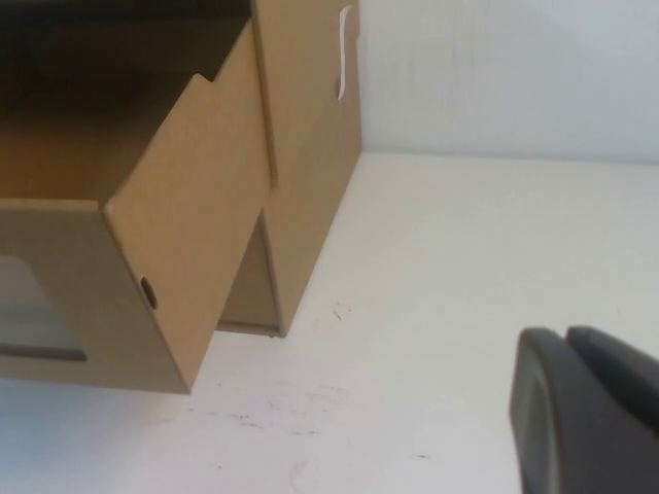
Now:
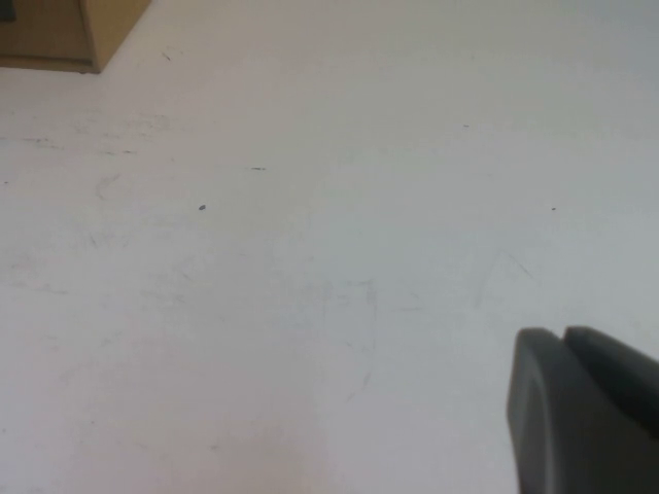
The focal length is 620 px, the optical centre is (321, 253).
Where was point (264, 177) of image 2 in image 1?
[429, 468]
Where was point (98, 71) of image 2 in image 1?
[283, 335]
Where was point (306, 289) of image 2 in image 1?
out of view
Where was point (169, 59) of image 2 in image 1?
[340, 318]
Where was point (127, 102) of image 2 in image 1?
[308, 371]
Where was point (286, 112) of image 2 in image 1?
[445, 385]
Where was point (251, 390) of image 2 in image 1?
out of view
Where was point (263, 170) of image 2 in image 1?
[428, 458]
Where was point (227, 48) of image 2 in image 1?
[388, 304]
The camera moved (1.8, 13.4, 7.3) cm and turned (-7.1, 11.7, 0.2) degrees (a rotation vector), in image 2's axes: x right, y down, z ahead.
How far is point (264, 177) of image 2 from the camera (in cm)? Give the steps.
Match in image 1: (429, 468)
Lens distortion: small
Corrected for the turn = (429, 468) rotated by (7.1, -11.7, -0.2) degrees = (300, 382)
Shift in y = 382 - 177 = 205 px
Pixels from centre = 382 - 253 = 129 px
Depth = (focal length * move down - pixels from centre * move ahead) / shift = (620 * 13.4 - 129 * 7.3) / 205 = (8308 - 941.7) / 205 = 7366.3 / 205 = 35.9 cm
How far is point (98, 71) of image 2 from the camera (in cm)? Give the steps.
Match in image 1: (283, 335)
Lens distortion: small
Corrected for the turn = (283, 335) rotated by (7.1, -11.7, -0.2) degrees = (153, 259)
Shift in y = 259 - 71 = 188 px
Pixels from centre = 259 - 253 = 6 px
Depth = (focal length * move down - pixels from centre * move ahead) / shift = (620 * 13.4 - 6 * 7.3) / 188 = (8308 - 43.8) / 188 = 8264.2 / 188 = 44.0 cm
